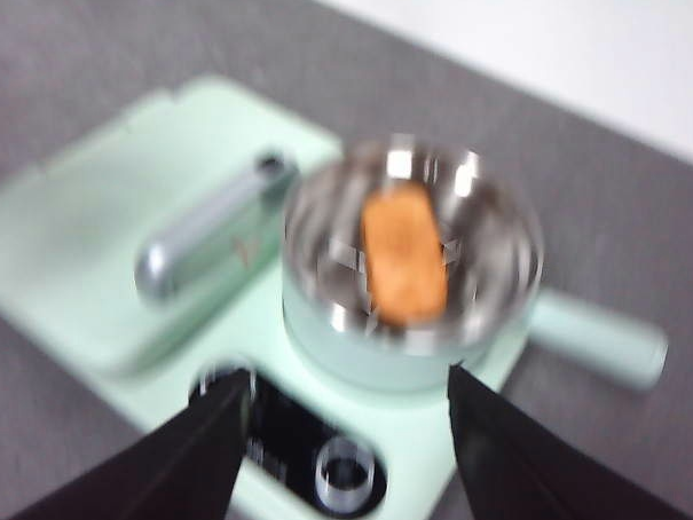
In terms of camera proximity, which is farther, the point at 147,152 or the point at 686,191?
the point at 686,191

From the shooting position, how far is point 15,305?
1.053 feet

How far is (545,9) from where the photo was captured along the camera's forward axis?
1.901ft

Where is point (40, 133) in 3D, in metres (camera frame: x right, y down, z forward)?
(-0.310, -0.129, 0.528)

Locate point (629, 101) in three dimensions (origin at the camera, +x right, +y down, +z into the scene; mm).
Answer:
(324, -182, 593)

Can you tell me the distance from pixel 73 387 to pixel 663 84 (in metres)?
0.640

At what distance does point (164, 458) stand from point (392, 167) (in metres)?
0.288

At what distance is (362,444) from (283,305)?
0.342ft

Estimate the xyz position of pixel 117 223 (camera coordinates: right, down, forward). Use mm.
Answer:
(-159, -25, 360)

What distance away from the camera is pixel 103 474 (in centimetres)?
7.8

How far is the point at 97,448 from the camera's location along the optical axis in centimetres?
35.7

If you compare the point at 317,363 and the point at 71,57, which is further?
the point at 71,57

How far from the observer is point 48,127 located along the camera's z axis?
0.535 meters

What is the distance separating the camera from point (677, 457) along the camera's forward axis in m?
0.386

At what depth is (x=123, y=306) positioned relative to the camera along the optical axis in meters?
0.322

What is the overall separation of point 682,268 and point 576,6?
299 mm

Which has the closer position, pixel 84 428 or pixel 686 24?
pixel 84 428

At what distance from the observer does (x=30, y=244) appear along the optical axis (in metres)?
0.345

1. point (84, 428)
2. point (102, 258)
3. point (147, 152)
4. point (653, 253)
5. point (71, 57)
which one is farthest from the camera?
point (71, 57)

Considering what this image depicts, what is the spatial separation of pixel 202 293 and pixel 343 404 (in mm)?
116

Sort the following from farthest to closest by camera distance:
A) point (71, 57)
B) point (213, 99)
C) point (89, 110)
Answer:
point (71, 57) → point (89, 110) → point (213, 99)

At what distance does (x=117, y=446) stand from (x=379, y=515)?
18.8cm

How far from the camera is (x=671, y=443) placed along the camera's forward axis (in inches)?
15.43
